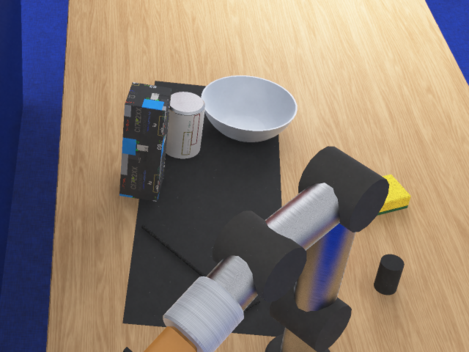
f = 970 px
* **viewer distance to the cylinder at 388,274 (feet):** 5
* **nearer to lens (the box at 144,141 / the bowl at 248,108):** box
* **the spot at 378,183 depth (from camera) (feet):** 4
* **depth reading for the can at 185,125 (feet):** 6
* **farther of the spot at 155,185 and the spot at 241,97:** spot at 241,97
* **real distance the bowl at 248,108 to the cylinder at 388,274 (feet):** 2
* **estimated depth of the spot at 142,193 (feet):** 6
* **depth reading for the spot at 67,339 (feet):** 5
